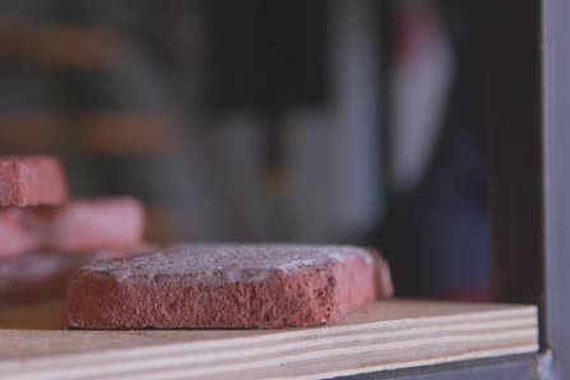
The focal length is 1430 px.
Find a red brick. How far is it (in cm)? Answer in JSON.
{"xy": [223, 288], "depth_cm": 57.0}
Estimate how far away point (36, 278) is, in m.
0.720
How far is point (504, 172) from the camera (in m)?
0.636
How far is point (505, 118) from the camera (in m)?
0.636
